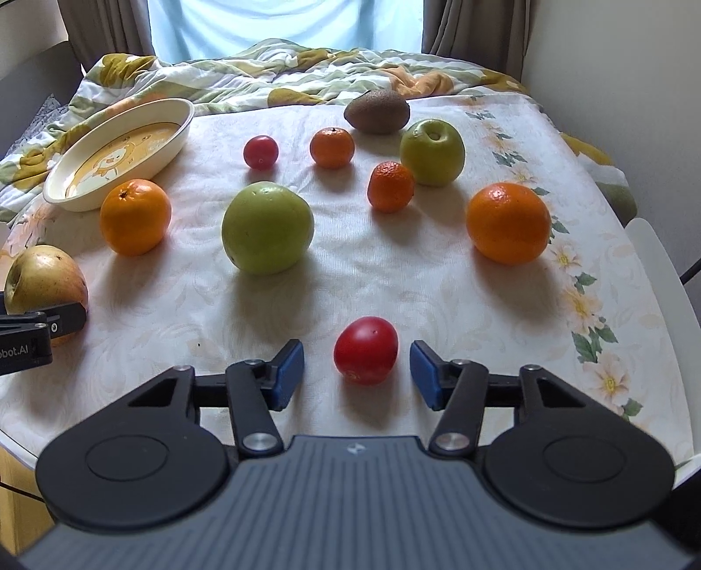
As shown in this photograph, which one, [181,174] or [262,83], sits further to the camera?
[262,83]

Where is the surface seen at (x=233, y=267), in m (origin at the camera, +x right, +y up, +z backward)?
(-0.077, 0.001, -0.198)

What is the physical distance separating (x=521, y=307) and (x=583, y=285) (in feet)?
0.192

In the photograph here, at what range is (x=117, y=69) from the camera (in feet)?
2.433

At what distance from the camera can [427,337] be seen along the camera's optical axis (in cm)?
17.0

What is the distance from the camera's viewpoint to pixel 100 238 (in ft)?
0.715

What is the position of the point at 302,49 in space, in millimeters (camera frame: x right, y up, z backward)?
(-196, 834, -1030)

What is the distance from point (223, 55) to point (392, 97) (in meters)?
1.470

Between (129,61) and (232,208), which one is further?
(129,61)

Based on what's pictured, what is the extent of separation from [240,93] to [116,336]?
78.7 cm

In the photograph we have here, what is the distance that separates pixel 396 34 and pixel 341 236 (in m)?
1.488

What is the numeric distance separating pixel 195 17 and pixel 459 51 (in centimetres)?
124.0

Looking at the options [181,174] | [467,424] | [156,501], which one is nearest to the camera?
[156,501]

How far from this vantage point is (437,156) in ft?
0.722

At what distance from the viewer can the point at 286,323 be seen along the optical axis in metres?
0.174

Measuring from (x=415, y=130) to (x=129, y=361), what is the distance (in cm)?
24.9

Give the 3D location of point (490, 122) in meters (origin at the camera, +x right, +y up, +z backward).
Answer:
(0.159, 0.170, -0.330)

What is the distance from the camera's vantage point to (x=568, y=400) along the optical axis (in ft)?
0.220

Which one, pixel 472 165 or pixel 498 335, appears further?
pixel 472 165

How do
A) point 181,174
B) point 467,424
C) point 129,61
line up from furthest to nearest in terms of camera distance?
1. point 129,61
2. point 181,174
3. point 467,424

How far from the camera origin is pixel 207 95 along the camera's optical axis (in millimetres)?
780

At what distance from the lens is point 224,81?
31.40 inches

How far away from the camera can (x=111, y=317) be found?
17.3cm
